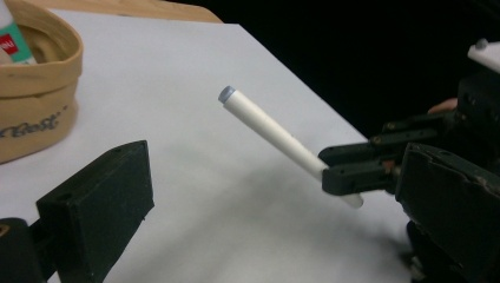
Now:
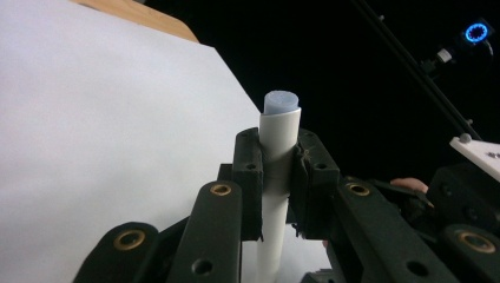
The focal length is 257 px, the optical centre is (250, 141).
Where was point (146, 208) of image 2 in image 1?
[212, 169]
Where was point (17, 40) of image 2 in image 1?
[86, 58]
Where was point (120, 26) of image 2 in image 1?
[154, 25]
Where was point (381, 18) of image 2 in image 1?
out of view
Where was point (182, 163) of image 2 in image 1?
[233, 131]
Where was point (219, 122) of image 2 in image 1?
[258, 91]
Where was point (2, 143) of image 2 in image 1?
[101, 135]
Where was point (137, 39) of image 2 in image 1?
[170, 33]
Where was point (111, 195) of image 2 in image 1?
[183, 163]
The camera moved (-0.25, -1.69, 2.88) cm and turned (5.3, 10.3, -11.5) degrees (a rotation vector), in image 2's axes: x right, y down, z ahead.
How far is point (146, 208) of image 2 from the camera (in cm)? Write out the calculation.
Match in image 1: (212, 169)
Lens distortion: small
Corrected for the turn = (212, 169) rotated by (-5.3, -10.3, 11.5) degrees = (155, 182)
Shift in y = 182 - 208 = -26 px
Pixels from centre = 182 - 141 = 41 px
Depth = (focal length * move down - pixels from centre * move ahead) / shift = (257 * (-1.69) - 41 * 2.88) / (-26) = (-434.33 - 118.08) / (-26) = -552.41 / (-26) = 21.2 cm
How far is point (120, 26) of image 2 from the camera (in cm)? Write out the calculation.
Match in image 1: (154, 25)
Lens distortion: small
Corrected for the turn = (154, 25) rotated by (-5.3, -10.3, 11.5) degrees = (127, 23)
Shift in x = 127 - 120 = 7 px, too small to triangulate
Depth by eye ≈ 34.1 cm
